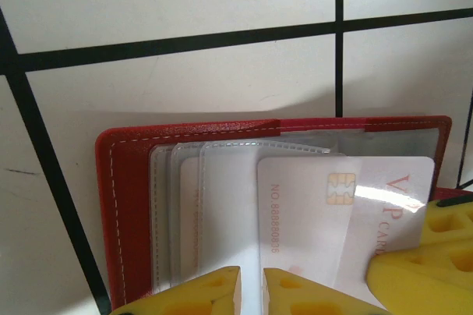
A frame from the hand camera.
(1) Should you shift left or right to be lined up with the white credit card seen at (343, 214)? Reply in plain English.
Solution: right
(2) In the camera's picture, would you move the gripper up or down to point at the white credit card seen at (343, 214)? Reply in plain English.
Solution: Looks like up.
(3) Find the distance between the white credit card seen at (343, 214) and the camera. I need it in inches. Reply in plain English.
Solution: 4.0in from the camera.
